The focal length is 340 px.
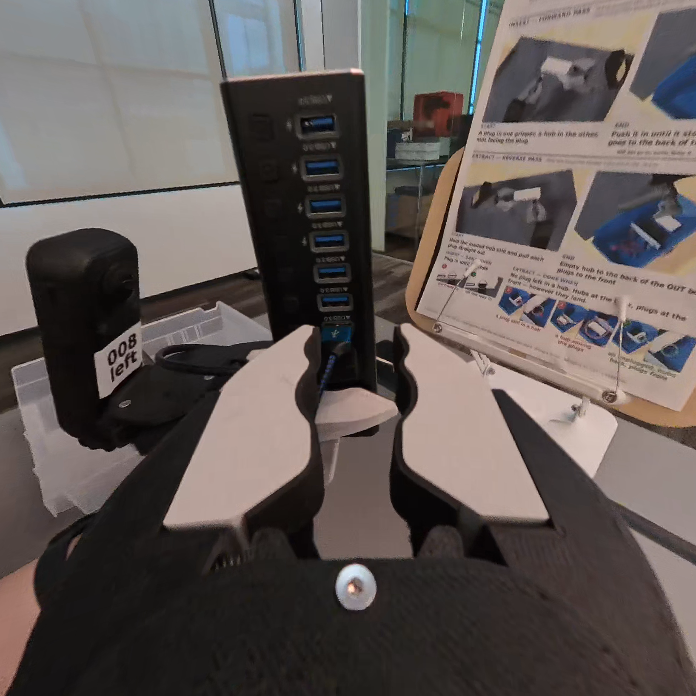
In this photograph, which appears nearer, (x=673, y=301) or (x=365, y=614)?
(x=365, y=614)

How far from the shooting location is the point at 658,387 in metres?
0.294

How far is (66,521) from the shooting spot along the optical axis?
37.7 centimetres

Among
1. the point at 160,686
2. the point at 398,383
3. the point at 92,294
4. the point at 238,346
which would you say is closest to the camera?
the point at 160,686

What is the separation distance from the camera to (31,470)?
17.20 inches

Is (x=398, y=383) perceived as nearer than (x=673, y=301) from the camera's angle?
Yes

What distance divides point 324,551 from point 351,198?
332 mm

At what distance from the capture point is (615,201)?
30.9 cm

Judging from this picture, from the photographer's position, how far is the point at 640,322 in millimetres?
303

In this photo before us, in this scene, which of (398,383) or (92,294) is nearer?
(398,383)

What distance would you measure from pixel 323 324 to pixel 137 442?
10.5 cm

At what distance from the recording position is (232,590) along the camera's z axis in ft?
0.166

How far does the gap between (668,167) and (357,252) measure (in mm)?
323

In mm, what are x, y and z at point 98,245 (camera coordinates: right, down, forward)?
(-113, -47, 161)

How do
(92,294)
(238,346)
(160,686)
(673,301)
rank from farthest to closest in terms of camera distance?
(673,301) → (238,346) → (92,294) → (160,686)

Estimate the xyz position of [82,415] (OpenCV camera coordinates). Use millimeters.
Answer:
(-140, 35, 187)

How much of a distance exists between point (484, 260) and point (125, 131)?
2.826m

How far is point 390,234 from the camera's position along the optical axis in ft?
13.784

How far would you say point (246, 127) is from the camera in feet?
0.407

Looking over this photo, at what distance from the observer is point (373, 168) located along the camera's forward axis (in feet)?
11.092

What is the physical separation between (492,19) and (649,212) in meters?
6.003

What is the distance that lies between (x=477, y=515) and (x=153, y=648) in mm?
53

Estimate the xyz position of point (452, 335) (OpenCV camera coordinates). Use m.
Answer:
(0.128, -0.016, 0.411)
